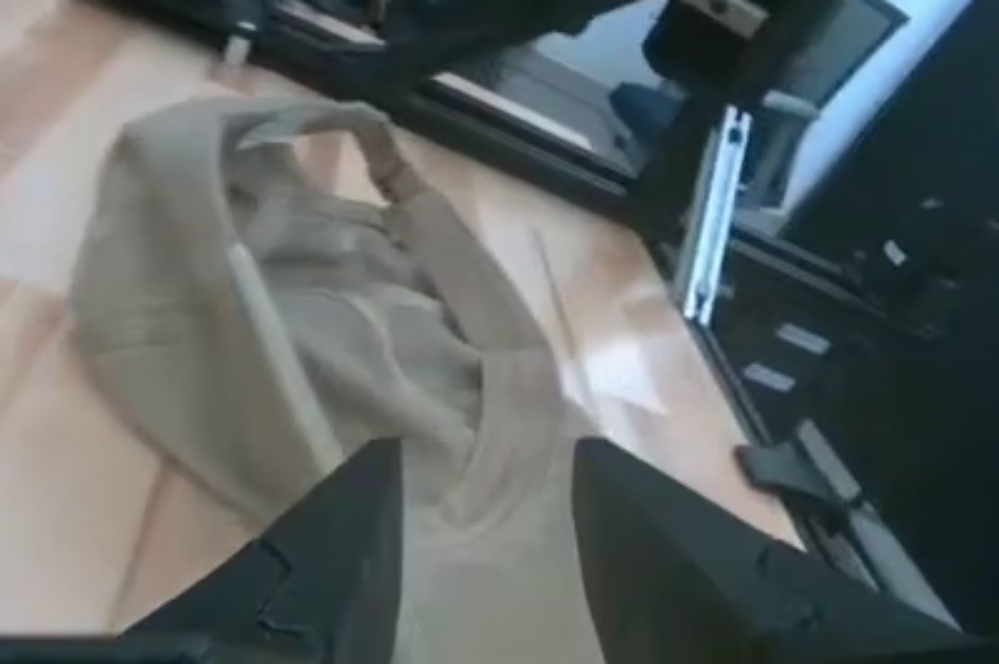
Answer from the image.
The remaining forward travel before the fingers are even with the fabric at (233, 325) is 0.120 m.
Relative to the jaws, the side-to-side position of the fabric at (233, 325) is 0.063 m to the left.
